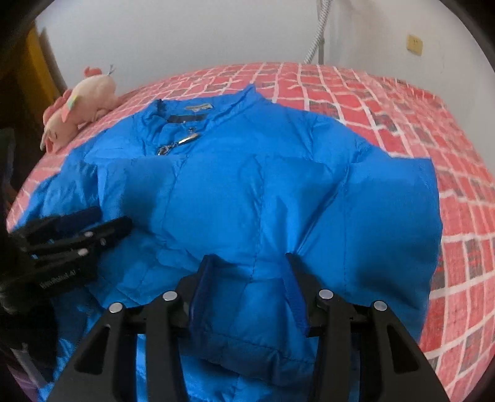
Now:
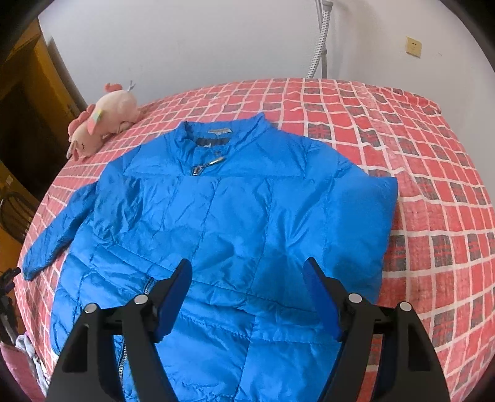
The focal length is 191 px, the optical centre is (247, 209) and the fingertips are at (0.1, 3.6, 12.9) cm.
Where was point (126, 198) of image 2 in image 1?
[82, 190]
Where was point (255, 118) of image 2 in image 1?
[243, 91]
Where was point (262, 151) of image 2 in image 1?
[252, 125]
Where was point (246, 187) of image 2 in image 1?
[226, 167]
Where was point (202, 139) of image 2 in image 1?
[175, 117]
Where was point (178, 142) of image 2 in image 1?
[146, 119]
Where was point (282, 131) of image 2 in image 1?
[278, 105]
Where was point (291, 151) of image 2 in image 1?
[292, 125]
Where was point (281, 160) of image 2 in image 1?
[277, 136]
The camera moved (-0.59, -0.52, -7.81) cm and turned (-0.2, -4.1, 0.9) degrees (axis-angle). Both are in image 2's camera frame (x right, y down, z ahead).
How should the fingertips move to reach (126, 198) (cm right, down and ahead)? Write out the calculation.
Same point in image 1: (82, 190)
Lens distortion: too large to triangulate
Depth ≈ 25.3 cm
Right of the camera ≈ -18.8 cm
Down from the camera ≈ -1.9 cm
From the fingertips = (right, down, depth) − fingertips = (-18.8, -1.9, 25.3) − (0.1, 3.6, 12.9) = (-18.9, -5.5, 12.4) cm
Between the fingers? no
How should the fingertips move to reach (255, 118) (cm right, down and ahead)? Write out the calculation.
Same point in image 1: (243, 91)
Lens distortion: too large to triangulate
Depth ≈ 29.8 cm
Right of the camera ≈ 1.4 cm
Down from the camera ≈ -15.5 cm
From the fingertips = (right, down, depth) − fingertips = (1.4, -15.5, 29.8) − (0.1, 3.6, 12.9) = (1.3, -19.1, 16.9) cm
Between the fingers? no
